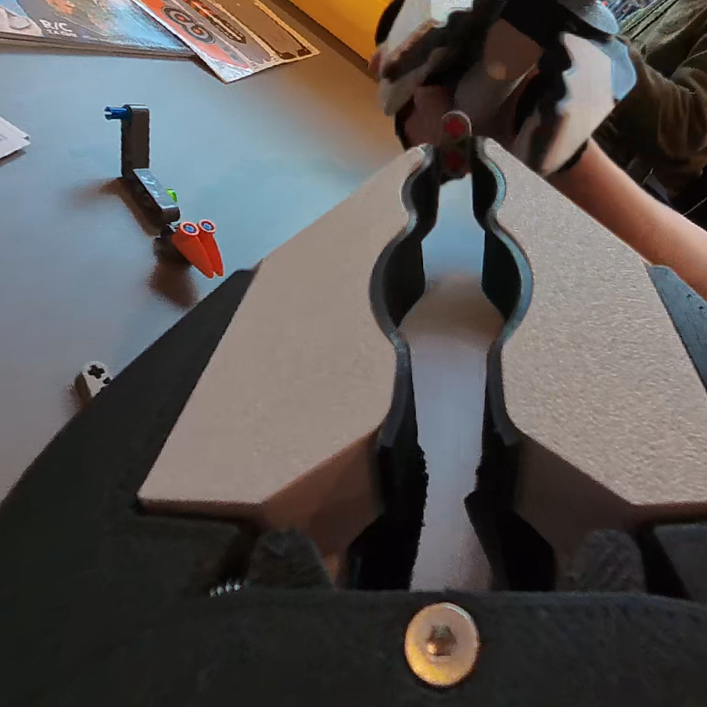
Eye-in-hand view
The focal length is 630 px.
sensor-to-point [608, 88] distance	21.1 centimeters.
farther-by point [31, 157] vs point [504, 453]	17.6 centimeters.
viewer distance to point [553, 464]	7.0 centimeters.
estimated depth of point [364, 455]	7.5 centimeters.
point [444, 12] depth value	18.1 centimeters.
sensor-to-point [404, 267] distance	10.3 centimeters.
